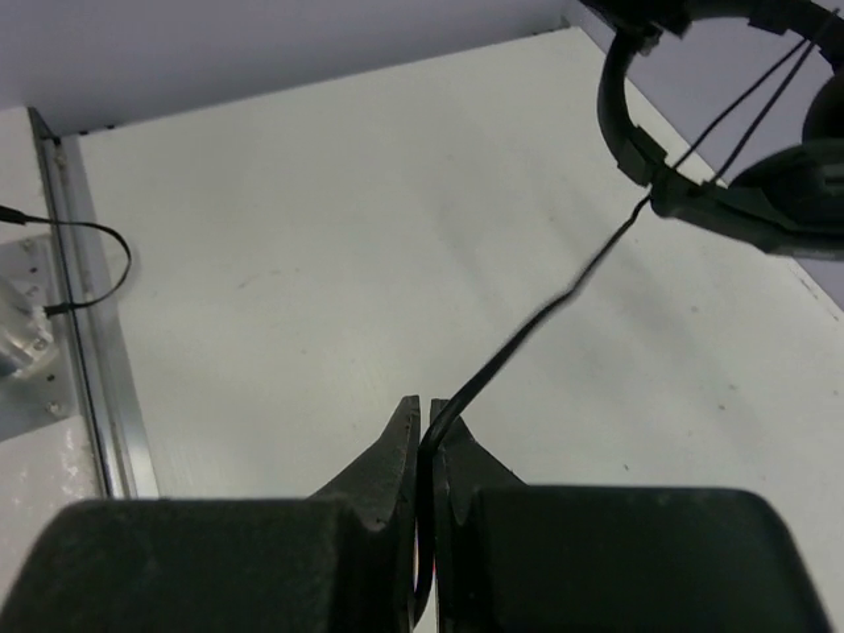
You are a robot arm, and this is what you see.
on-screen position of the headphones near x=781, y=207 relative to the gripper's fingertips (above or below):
above
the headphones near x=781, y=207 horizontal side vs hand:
right
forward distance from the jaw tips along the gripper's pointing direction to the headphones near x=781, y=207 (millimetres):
144
